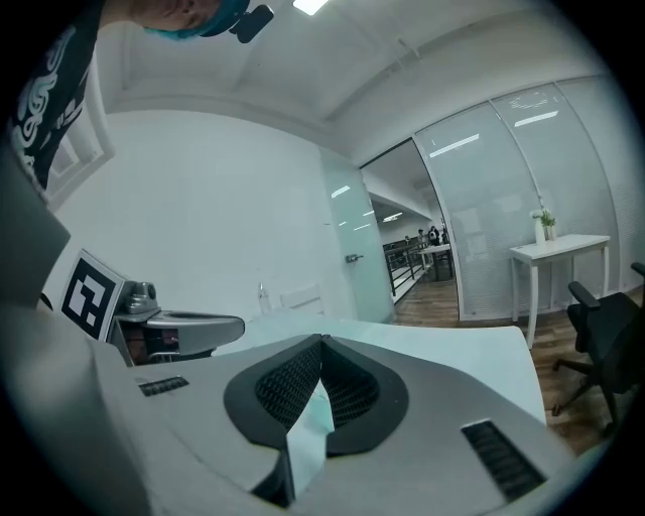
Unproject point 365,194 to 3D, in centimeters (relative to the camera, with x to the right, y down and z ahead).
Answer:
(60.1, -90.0, 201.4)

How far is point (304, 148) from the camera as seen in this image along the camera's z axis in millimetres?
1493

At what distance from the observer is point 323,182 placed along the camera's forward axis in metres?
1.567

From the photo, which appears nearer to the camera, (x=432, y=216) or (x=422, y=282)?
(x=432, y=216)

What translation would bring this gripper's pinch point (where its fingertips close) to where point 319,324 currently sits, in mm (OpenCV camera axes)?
(-4, 233, 522)

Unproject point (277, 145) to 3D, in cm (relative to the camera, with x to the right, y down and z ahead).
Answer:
(-44.2, -110.5, 127.2)

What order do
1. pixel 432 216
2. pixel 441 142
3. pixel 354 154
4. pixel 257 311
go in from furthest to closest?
1. pixel 432 216
2. pixel 354 154
3. pixel 441 142
4. pixel 257 311

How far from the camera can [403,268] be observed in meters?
3.715

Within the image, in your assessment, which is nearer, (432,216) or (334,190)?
(334,190)

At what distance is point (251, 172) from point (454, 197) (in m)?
1.981

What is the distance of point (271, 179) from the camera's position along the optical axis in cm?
117.9

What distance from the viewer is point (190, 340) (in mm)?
104

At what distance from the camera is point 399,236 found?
3.509m

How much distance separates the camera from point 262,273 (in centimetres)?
102.1

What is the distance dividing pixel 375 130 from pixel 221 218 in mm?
2266

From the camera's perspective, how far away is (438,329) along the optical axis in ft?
1.172

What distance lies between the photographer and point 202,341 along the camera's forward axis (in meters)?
0.112

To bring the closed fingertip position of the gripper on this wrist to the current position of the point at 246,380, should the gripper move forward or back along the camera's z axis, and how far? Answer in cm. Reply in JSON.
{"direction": "back", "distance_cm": 5.1}

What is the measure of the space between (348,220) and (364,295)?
0.840m

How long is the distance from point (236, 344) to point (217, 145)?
1387mm

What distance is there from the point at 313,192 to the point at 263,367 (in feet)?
5.130

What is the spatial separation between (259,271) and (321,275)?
1.806ft

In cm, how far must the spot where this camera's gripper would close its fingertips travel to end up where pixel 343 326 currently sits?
50.8

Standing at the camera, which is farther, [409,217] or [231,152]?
[409,217]

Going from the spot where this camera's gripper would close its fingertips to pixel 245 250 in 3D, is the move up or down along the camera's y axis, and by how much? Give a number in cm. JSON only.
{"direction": "up", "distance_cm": 10.3}

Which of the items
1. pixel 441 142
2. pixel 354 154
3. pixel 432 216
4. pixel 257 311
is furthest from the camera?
pixel 432 216

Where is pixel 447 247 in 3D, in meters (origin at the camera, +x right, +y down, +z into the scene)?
(2.669, -0.223, 2.715)
